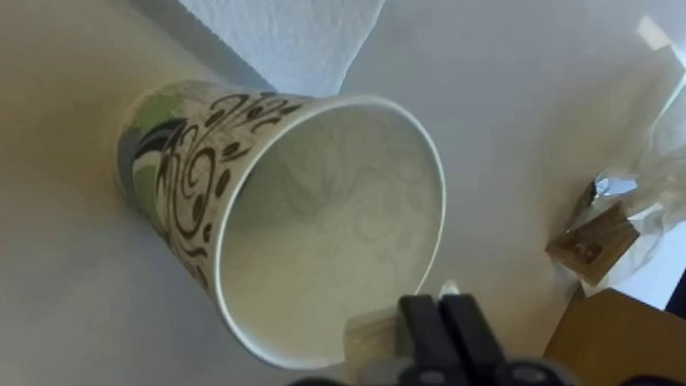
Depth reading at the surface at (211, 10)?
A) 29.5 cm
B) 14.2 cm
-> A)
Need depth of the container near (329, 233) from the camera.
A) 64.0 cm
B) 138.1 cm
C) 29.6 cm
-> C)
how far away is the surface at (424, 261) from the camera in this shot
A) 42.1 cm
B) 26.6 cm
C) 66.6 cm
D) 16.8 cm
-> B)
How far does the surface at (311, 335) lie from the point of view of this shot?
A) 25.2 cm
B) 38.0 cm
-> A)
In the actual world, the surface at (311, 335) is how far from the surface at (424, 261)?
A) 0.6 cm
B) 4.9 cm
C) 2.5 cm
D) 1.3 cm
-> B)
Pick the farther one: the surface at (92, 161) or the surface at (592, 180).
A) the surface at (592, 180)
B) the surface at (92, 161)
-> A)
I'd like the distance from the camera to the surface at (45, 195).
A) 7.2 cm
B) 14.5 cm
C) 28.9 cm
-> C)
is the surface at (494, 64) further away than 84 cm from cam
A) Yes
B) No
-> B)
